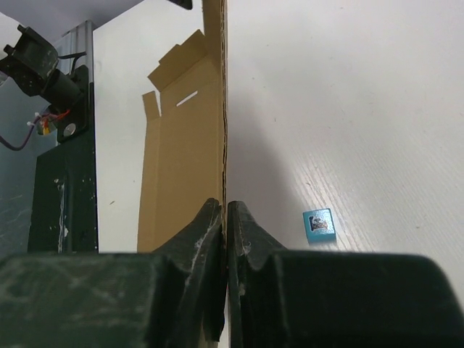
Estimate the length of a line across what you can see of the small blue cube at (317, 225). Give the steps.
Physical size ≈ 2.8 cm
Endpoints: (305, 228), (333, 223)
Apparent size = √((333 - 305)² + (228 - 223)²) = 28 px
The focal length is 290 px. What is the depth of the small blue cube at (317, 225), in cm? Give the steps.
Distance from the camera = focal length · physical size / apparent size = 290 · 2.8 / 28 = 29.0 cm
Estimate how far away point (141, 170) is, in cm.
44.0
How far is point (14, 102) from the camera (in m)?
0.690
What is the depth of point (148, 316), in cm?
3.0
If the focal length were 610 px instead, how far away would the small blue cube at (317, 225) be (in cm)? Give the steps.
Distance from the camera = focal length · physical size / apparent size = 610 · 2.8 / 28 = 61.0 cm
